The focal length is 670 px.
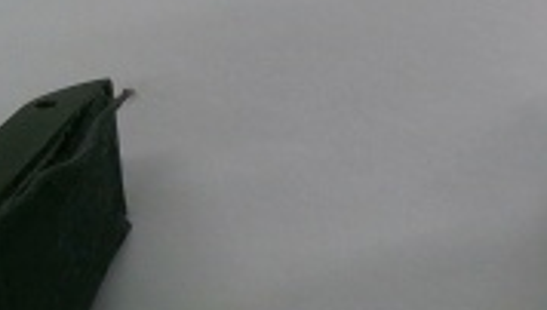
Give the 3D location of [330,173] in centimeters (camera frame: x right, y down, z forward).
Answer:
(1.0, 0.3, 11.2)

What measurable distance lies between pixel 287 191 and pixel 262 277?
0.015 metres

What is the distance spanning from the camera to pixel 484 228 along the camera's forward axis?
106 mm

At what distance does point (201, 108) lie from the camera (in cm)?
11.9

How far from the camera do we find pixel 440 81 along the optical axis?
0.385 ft

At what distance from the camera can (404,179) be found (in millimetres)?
111

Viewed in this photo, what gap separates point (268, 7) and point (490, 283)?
0.209 feet

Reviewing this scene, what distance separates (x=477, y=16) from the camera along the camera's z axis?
0.400 feet

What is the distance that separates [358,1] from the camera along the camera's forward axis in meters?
0.125

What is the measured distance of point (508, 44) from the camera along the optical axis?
119 millimetres

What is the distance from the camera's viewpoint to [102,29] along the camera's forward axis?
127mm

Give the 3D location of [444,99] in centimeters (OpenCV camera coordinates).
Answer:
(3.0, -1.0, 11.6)

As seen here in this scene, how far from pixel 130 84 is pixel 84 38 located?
0.014 meters

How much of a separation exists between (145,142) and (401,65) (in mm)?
47

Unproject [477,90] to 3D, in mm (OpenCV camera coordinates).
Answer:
(36, -11, 116)

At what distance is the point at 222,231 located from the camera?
0.110m
